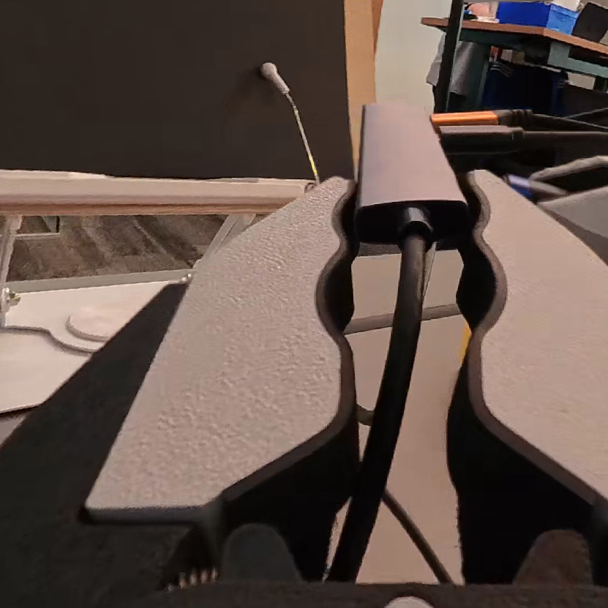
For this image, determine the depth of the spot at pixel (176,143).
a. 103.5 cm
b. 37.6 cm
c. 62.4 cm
b
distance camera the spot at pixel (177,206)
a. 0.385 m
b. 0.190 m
a
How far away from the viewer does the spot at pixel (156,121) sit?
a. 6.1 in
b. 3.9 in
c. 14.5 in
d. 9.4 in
c
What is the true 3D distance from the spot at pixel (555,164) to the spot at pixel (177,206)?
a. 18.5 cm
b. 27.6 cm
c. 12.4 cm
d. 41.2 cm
b
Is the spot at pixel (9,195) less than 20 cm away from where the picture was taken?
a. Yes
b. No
b
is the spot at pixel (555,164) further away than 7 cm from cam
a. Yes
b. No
a
